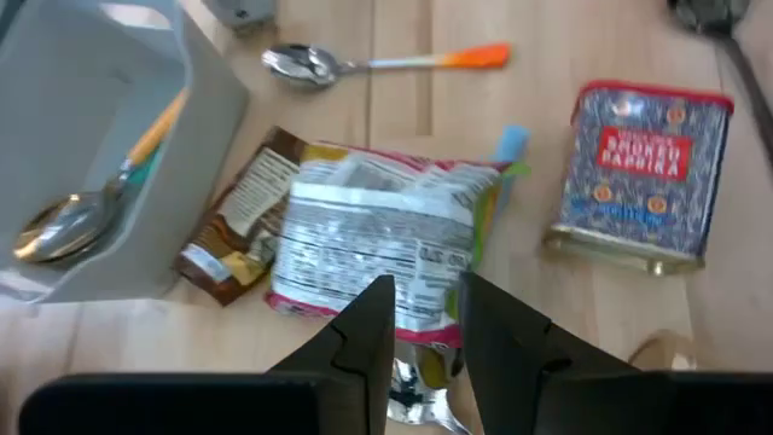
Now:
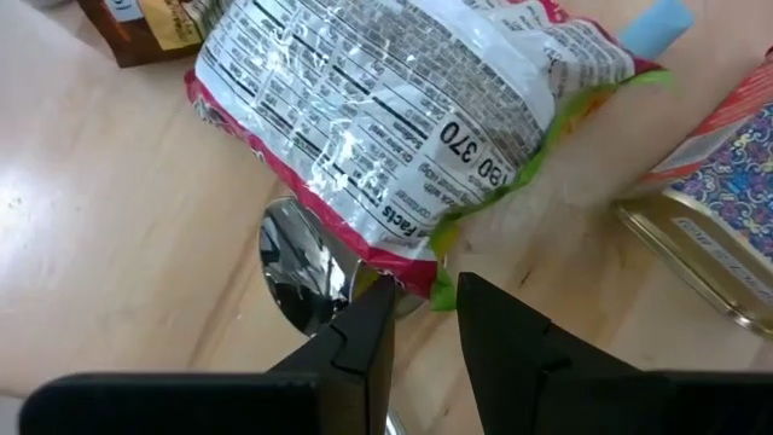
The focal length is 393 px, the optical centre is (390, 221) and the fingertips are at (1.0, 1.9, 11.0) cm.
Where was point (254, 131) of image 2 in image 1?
[323, 305]
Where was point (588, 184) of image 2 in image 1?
[525, 238]
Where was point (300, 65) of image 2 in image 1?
[333, 259]
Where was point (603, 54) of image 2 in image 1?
[477, 175]
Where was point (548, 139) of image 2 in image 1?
[478, 228]
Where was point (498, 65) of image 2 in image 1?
[429, 210]
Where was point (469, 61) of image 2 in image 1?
[414, 216]
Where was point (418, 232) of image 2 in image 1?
[437, 311]
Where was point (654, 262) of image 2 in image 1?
[590, 262]
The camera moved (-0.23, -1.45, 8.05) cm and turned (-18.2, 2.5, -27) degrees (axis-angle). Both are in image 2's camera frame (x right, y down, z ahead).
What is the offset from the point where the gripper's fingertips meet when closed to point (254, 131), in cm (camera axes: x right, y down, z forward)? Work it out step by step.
Match in image 1: (323, 305)
Lens distortion: small
With the camera's turn undone = (323, 305) rotated by (18.2, -2.5, 27) degrees = (304, 140)
Parallax in x = 304 − 254 = 50 px
Pixels from centre = 304 − 390 = -86 px
Depth = (focal length × move right − pixels from centre × move ahead) ÷ parallax = (393 × (-0.23) − (-86) × 8.05) ÷ 50 = (-90.39 − (-692.3)) ÷ 50 = 601.91 ÷ 50 = 12.0 cm
Right of the camera = (x − centre x) × depth ÷ focal length = (254 − 390) × 12.0 ÷ 393 = -4.2 cm
Down from the camera = (y − centre y) × depth ÷ focal length = (131 − 221) × 12.0 ÷ 393 = -2.7 cm
From the fingertips = (right, down, depth) − fingertips = (-4.2, -2.7, 12.0) − (1.0, 1.9, 11.0) = (-5.2, -4.6, 1.0) cm
Would the fingertips close on that exact spot? no
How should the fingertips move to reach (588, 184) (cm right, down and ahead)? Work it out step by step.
Match in image 1: (525, 238)
Lens distortion: small
With the camera's turn undone = (525, 238) rotated by (18.2, -2.5, 27) degrees = (515, 173)
Parallax in x = 515 − 588 = -73 px
Pixels from centre = 515 − 390 = 125 px
Depth = (focal length × move right − pixels from centre × move ahead) ÷ parallax = (393 × (-0.23) − 125 × 8.05) ÷ (-73) = (-90.39 − 1006.25) ÷ (-73) = -1096.64 ÷ (-73) = 15.0 cm
Right of the camera = (x − centre x) × depth ÷ focal length = (588 − 390) × 15.0 ÷ 393 = 7.6 cm
Down from the camera = (y − centre y) × depth ÷ focal length = (184 − 221) × 15.0 ÷ 393 = -1.4 cm
From the fingertips = (right, down, depth) − fingertips = (7.6, -1.4, 15.0) − (1.0, 1.9, 11.0) = (6.6, -3.3, 4.0) cm
Would the fingertips close on that exact spot? no
